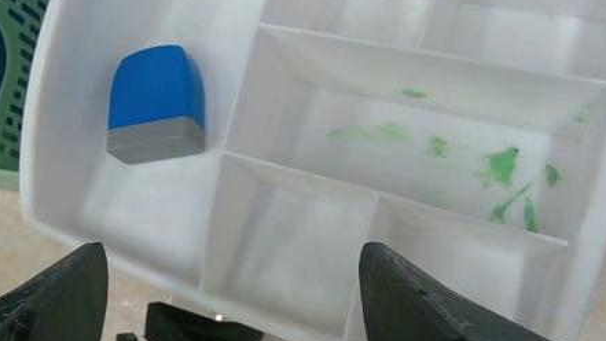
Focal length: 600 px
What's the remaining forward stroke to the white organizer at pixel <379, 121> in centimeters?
roughly 10.3 centimetres
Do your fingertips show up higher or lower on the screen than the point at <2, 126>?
lower
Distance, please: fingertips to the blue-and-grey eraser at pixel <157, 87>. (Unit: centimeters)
roughly 14.9 centimetres
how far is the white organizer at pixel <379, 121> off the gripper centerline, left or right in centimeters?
6.1 centimetres right
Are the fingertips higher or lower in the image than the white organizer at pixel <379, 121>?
lower
